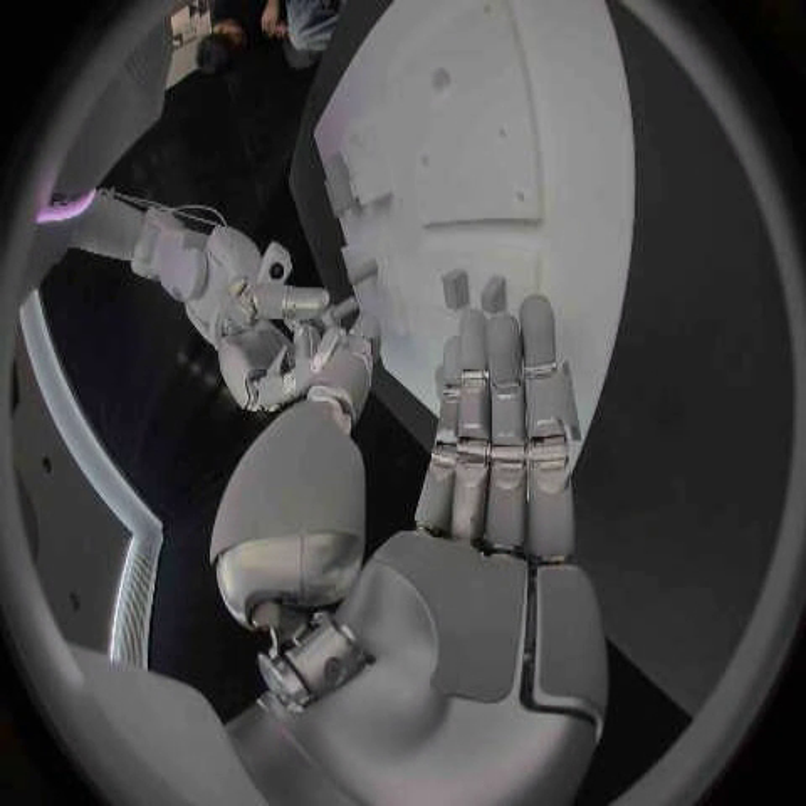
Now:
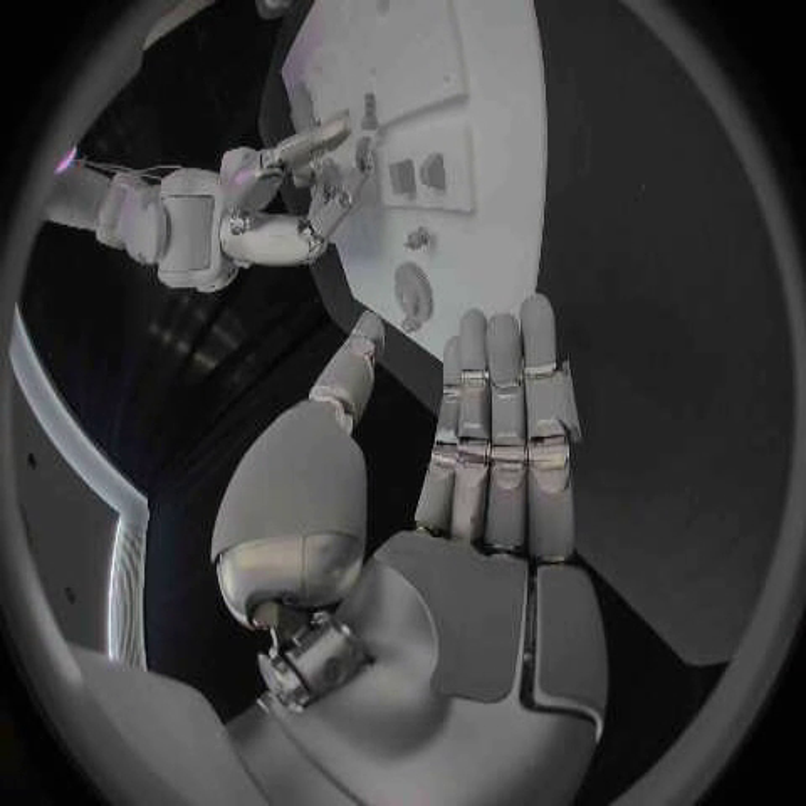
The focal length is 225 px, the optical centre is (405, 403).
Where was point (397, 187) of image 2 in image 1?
[449, 301]
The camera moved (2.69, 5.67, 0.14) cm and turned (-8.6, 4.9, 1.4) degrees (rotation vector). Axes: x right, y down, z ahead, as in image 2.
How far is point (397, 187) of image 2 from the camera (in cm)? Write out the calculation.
Same point in image 1: (449, 301)
Lens distortion: too large to triangulate
Estimated depth ≈ 15.8 cm
